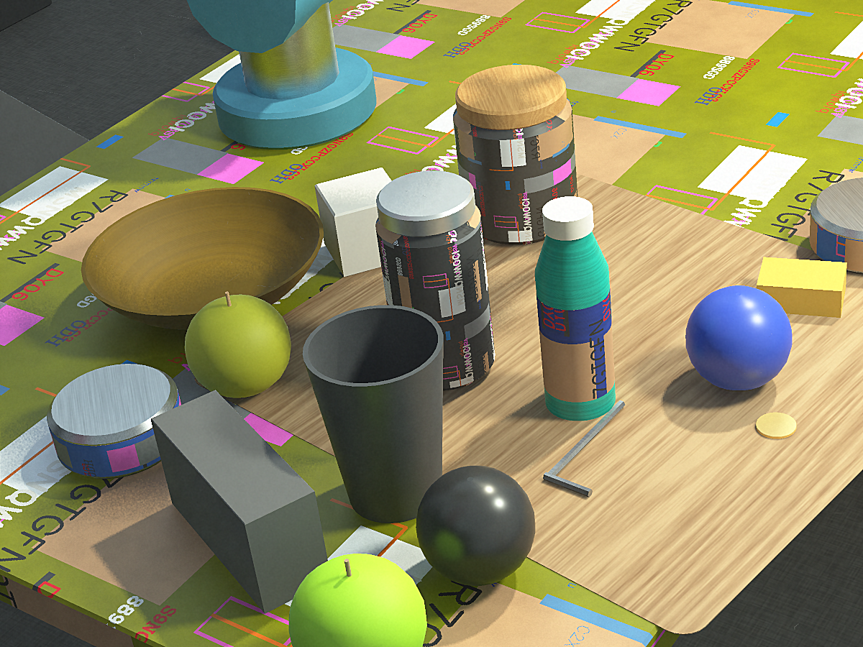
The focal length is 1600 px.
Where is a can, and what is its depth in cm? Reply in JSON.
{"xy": [111, 420], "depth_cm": 101.2}
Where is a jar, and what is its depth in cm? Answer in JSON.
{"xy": [515, 147], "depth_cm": 114.9}
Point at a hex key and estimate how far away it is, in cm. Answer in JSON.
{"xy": [576, 450], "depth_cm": 98.5}
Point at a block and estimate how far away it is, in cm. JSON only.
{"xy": [240, 498], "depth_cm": 88.2}
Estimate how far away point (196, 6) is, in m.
1.34
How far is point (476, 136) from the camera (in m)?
1.16
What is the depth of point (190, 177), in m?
1.35
